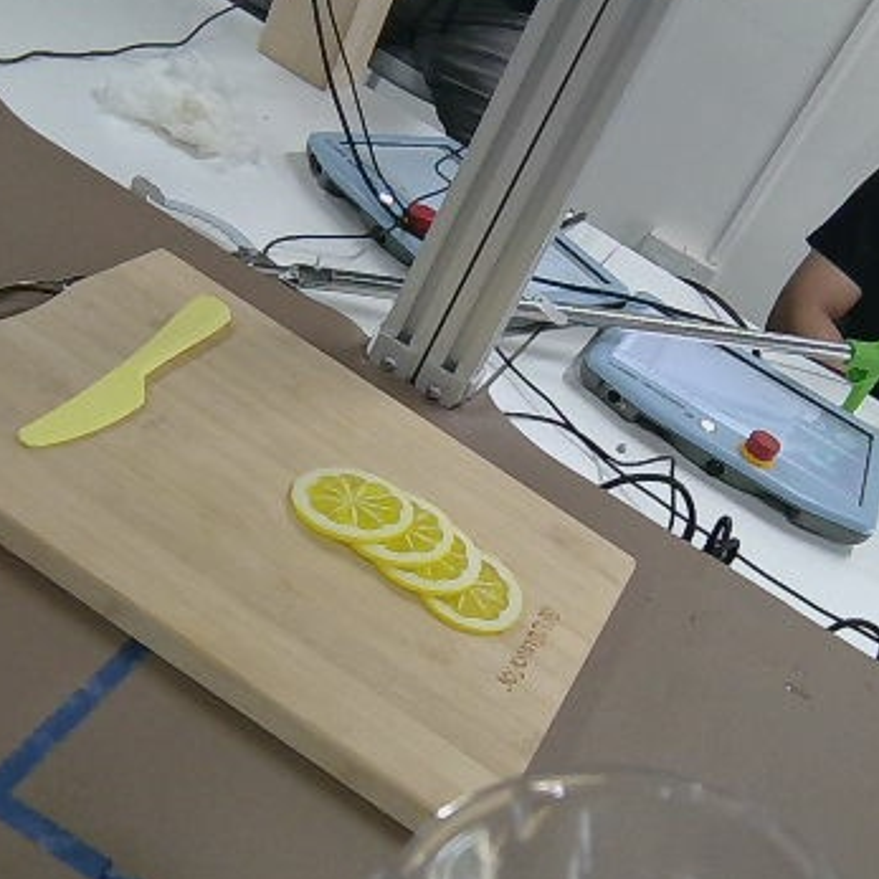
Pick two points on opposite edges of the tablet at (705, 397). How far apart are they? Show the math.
Physical size ~ 29.7 cm
Endpoints: (599, 334), (877, 501)
Size in pixels = sqrt((877 - 599)**2 + (501 - 334)**2) = 324 px
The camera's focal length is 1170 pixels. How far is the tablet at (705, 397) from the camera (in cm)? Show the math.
Distance from the camera = focal length * physical size / size in pixels = 1170 * 29.7 / 324 = 107.2 cm
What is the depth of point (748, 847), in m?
0.160
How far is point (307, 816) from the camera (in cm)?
45.1
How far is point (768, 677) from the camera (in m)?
0.657
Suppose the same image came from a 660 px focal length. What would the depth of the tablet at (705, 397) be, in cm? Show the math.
Distance from the camera = focal length * physical size / size in pixels = 660 * 29.7 / 324 = 60.5 cm
